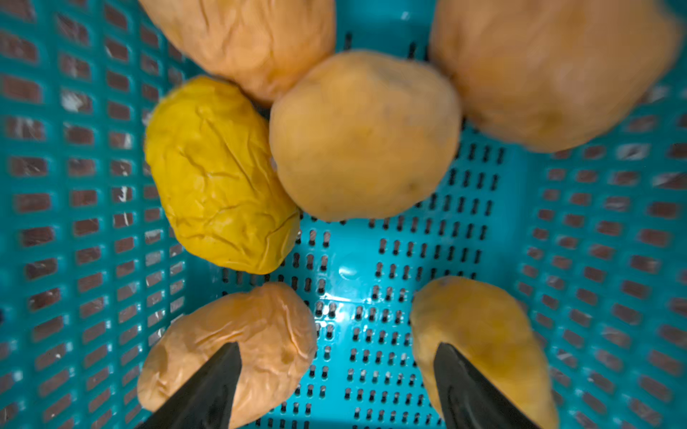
* **forward distance from the gripper tips along the gripper's pointing direction to the wrinkled orange potato at (260, 334):** 0.02 meters.
* **the yellow wrinkled potato at (220, 173) left-right offset from the fingertips:** Left 0.05 meters.
* **sideways move to the wrinkled orange potato at (260, 334):** Left 0.04 meters.
* **jaw tips to the yellow wrinkled potato at (220, 173) forward along the gripper's pointing direction:** 0.03 meters.
